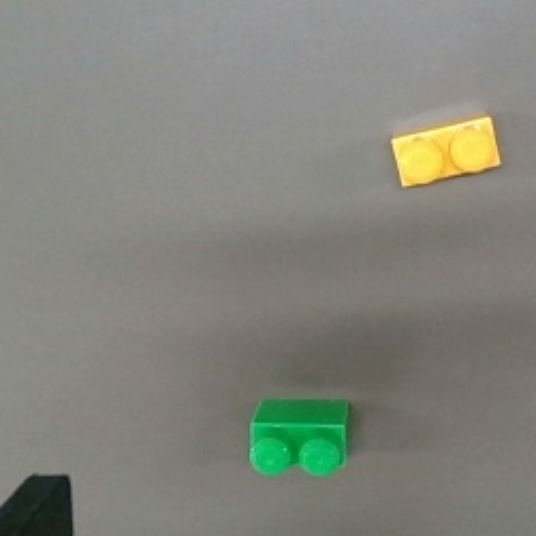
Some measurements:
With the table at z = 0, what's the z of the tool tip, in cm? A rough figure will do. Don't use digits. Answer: Thirty-nine centimetres
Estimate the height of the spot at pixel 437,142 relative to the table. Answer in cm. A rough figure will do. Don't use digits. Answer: Four centimetres
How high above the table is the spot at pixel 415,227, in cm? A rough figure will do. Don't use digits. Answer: Zero centimetres
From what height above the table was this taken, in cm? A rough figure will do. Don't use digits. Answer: Fifty-four centimetres
